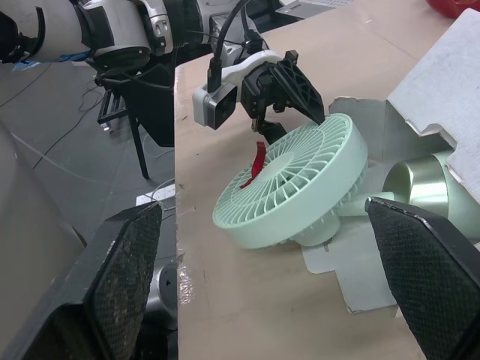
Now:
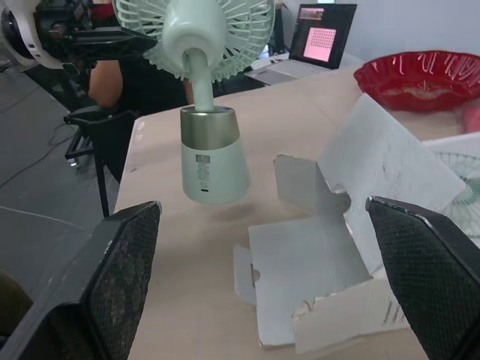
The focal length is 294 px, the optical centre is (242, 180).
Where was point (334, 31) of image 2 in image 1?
out of view
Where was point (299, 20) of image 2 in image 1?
out of view
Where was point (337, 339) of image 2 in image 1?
hidden
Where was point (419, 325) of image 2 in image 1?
on the gripper
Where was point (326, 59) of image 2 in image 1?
out of view
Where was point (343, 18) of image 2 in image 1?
out of view
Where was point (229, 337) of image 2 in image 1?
[322, 267]
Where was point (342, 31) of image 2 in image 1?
out of view
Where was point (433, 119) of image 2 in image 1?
out of view
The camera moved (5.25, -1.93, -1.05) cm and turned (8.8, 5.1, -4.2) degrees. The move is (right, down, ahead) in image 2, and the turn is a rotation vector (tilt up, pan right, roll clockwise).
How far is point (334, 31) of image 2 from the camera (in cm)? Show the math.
Match in image 1: out of view, so can't triangulate
Depth by eye ≈ 97.3 cm
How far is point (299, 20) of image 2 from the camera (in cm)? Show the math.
Match in image 1: out of view, so can't triangulate
Depth by eye ≈ 109.8 cm
